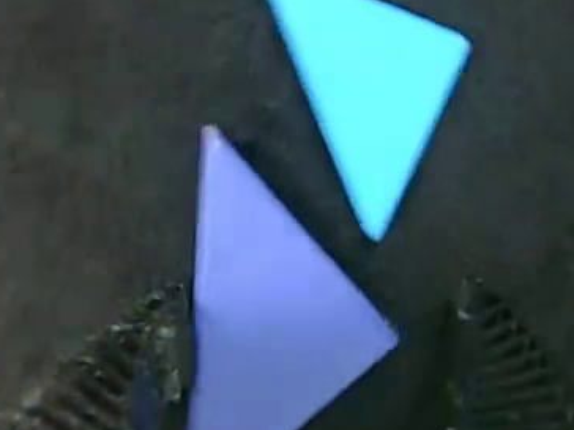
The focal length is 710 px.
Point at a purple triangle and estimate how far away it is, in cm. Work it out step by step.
Location: (287, 333)
Endpoints: (196, 321), (391, 329)
Size in pixels = √((391 − 196)² + (329 − 321)²) = 195 px
Actual size ≈ 3.3 cm
Distance = focal length × actual size / size in pixels = 710 × 3.3 / 195 = 12.0 cm
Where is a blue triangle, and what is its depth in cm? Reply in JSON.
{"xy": [379, 66], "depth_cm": 11.0}
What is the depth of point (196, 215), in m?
0.120
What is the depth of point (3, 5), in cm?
11.0
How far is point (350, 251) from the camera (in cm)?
12.5
